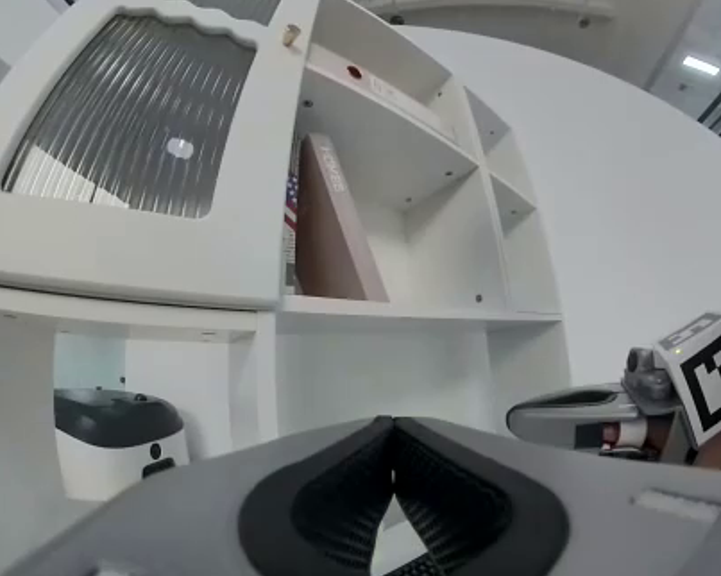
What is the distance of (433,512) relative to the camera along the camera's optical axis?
3.01 inches

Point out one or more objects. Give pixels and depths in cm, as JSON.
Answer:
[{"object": "pinkish book", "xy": [339, 220], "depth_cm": 35.6}]

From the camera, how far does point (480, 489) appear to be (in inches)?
2.30

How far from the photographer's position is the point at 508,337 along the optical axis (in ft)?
2.331

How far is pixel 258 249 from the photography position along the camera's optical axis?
20.7 centimetres

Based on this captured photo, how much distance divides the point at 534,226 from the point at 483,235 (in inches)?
12.09

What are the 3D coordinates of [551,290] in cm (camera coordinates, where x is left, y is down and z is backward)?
(-50.3, 0.7, -61.1)

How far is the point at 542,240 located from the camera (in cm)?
63.9

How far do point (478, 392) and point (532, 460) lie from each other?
2.679ft

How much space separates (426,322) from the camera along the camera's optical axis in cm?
37.1

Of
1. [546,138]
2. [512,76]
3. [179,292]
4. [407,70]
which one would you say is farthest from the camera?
[512,76]

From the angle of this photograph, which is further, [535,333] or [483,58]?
[483,58]

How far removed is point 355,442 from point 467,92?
0.836 meters

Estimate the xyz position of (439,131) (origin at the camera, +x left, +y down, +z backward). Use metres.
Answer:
(-0.139, -0.287, -0.439)

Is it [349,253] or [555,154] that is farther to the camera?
[555,154]

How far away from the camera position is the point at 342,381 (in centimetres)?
81.2

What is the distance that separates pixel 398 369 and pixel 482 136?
0.802 meters

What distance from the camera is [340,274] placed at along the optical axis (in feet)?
1.247
